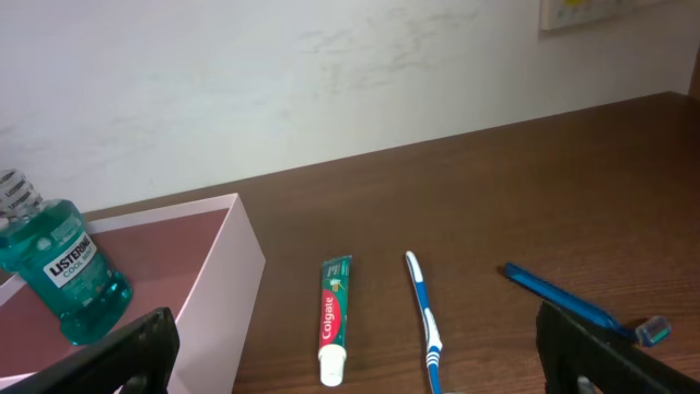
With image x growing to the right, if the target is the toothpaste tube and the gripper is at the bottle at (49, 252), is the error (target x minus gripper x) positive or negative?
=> positive
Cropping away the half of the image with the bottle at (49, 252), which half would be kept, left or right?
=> right
